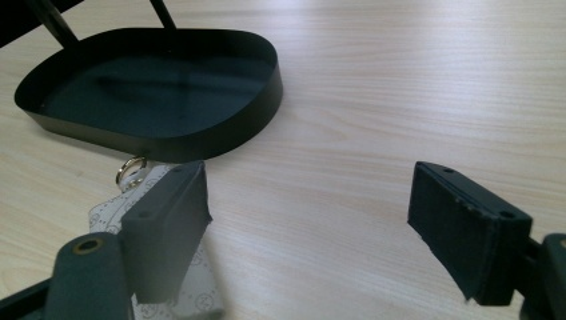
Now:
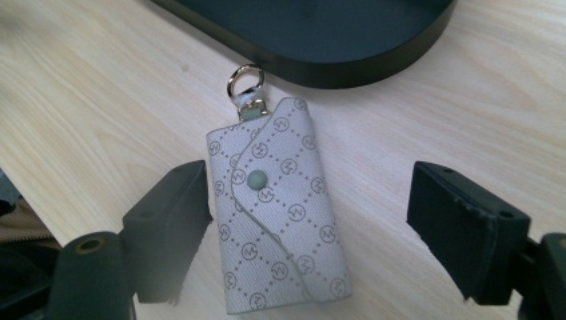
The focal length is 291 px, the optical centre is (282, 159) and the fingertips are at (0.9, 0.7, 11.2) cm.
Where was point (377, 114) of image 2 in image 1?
[239, 168]
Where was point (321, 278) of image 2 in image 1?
[186, 295]
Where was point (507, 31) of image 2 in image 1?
[318, 100]
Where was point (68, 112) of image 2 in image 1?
out of view
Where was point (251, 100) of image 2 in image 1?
[134, 180]
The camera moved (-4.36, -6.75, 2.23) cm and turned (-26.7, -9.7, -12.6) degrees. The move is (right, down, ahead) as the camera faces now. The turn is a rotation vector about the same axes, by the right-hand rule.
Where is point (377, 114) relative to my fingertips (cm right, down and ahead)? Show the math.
Same point in image 1: (239, 168)
Lens distortion: small
Corrected for the turn = (239, 168) rotated by (26.7, 9.7, 12.6) degrees = (302, 20)
Disparity in y = 20 - 114 = -94 px
Pixels from centre = 20 - 159 = -139 px
Depth = (focal length * move down - pixels from centre * move ahead) / disparity = (291 * (-6.75) - (-139) * 2.23) / (-94) = (-1964.25 - (-309.97)) / (-94) = -1654.28 / (-94) = 17.6 cm
Right of the camera = (x - centre x) * depth / focal length = (377 - 282) * 17.6 / 291 = 5.7 cm
Down from the camera = (y - centre y) * depth / focal length = (114 - 159) * 17.6 / 291 = -2.7 cm
From the fingertips = (right, down, depth) - fingertips = (5.7, -2.7, 17.6) - (0.9, 0.7, 11.2) = (4.8, -3.4, 6.4) cm
Between the fingers? no
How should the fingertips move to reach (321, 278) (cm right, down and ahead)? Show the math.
Same point in image 1: (186, 295)
Lens distortion: small
Corrected for the turn = (186, 295) rotated by (26.7, 9.7, 12.6) degrees = (234, 133)
Disparity in y = 133 - 278 = -145 px
Pixels from centre = 133 - 159 = -26 px
Depth = (focal length * move down - pixels from centre * move ahead) / disparity = (291 * (-6.75) - (-26) * 2.23) / (-145) = (-1964.25 - (-57.98)) / (-145) = -1906.27 / (-145) = 13.1 cm
Right of the camera = (x - centre x) * depth / focal length = (321 - 282) * 13.1 / 291 = 1.8 cm
Down from the camera = (y - centre y) * depth / focal length = (278 - 159) * 13.1 / 291 = 5.4 cm
From the fingertips = (right, down, depth) - fingertips = (1.8, 5.4, 13.1) - (0.9, 0.7, 11.2) = (0.9, 4.7, 1.9) cm
Between the fingers? no
